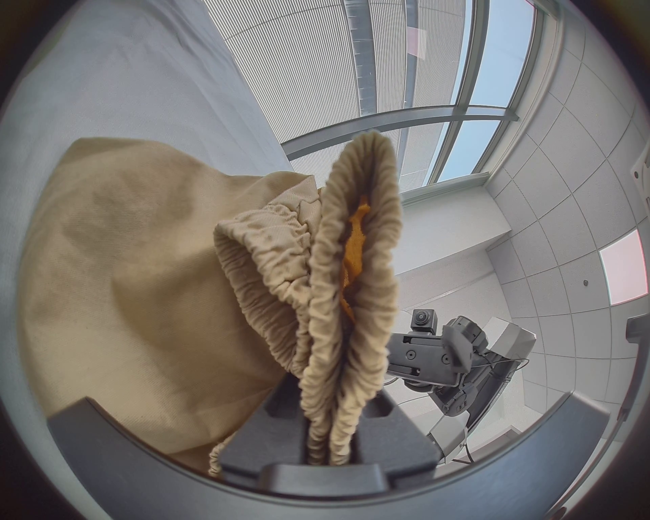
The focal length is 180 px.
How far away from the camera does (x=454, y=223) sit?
1879 mm

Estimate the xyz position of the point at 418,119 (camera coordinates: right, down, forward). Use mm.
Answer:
(734, -1109, 1043)

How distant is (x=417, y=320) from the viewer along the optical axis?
0.661 ft

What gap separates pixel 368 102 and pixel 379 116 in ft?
0.457

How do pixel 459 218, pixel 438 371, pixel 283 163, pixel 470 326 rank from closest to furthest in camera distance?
pixel 438 371 < pixel 470 326 < pixel 283 163 < pixel 459 218

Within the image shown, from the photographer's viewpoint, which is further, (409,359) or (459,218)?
(459,218)

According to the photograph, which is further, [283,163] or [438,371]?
[283,163]

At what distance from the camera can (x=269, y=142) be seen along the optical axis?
28.51 inches

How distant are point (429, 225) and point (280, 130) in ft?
6.161

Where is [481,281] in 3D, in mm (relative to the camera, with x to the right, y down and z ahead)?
(2579, 340, 2279)

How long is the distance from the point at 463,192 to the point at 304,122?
2.237 m

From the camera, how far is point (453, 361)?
0.360 ft

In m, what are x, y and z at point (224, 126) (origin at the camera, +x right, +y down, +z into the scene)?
(-0.226, -0.304, 0.304)

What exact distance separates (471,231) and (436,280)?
91.8 centimetres

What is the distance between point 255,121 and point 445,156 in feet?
6.640

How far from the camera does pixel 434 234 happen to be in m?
1.898

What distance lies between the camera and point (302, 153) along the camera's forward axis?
1199mm

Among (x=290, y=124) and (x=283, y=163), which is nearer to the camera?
(x=283, y=163)

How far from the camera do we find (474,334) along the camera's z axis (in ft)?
0.614

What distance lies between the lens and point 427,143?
4.532 feet

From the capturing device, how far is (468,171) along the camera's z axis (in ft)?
6.210

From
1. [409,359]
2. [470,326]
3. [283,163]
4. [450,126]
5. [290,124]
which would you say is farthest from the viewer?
[450,126]

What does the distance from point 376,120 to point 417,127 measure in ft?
1.451
